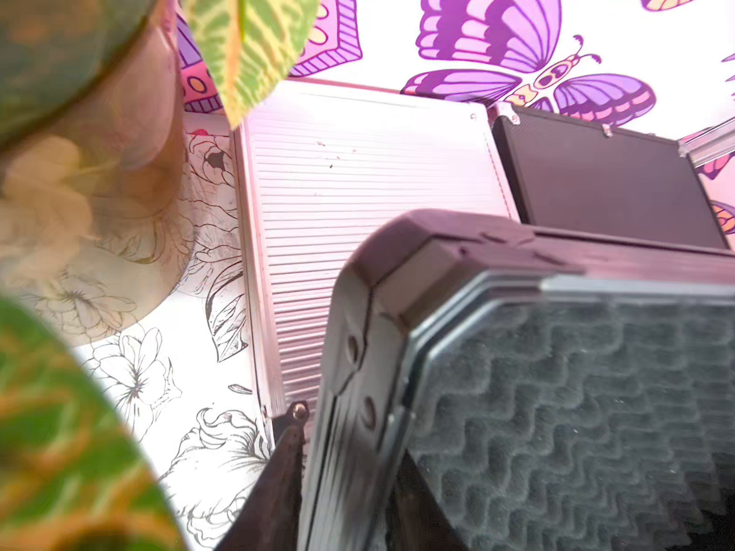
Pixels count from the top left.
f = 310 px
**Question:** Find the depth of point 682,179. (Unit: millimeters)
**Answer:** 383

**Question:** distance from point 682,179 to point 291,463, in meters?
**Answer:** 0.508

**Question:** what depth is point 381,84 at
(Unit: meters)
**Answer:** 0.276

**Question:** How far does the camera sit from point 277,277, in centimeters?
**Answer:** 16.4

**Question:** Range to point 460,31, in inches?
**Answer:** 9.7

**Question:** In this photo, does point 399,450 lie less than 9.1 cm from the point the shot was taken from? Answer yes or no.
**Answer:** Yes

